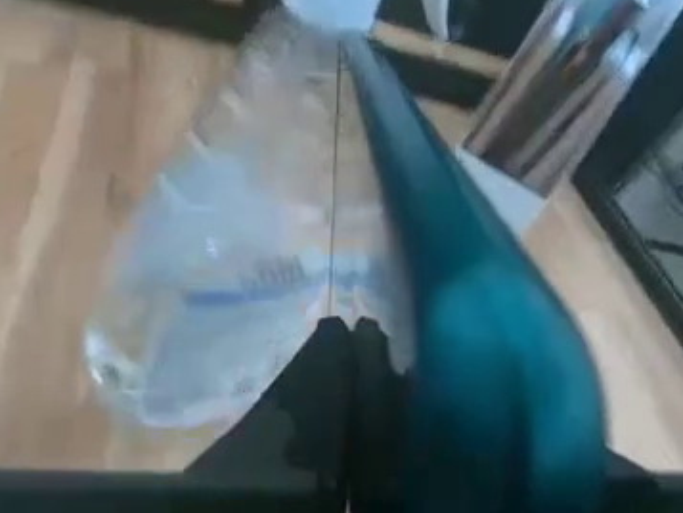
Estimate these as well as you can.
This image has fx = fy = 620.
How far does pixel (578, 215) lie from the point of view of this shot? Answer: 66.6 cm.
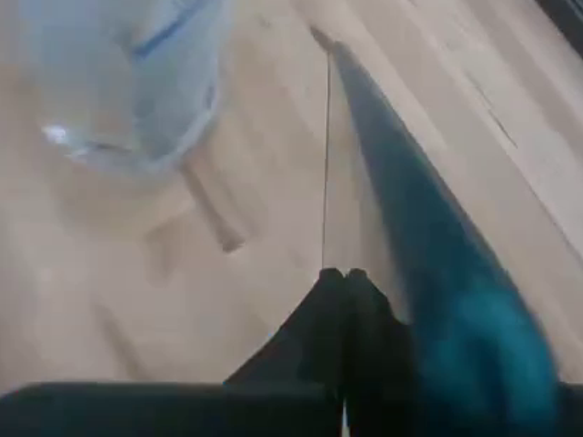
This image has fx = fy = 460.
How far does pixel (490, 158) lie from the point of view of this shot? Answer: 32.3 cm.
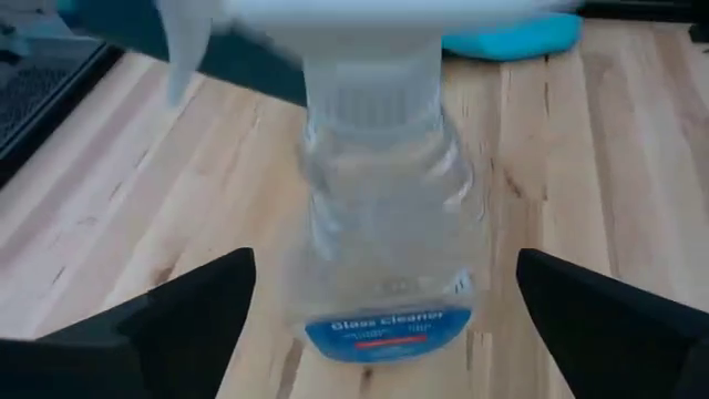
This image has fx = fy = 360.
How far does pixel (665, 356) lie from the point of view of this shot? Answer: 6.2 cm.
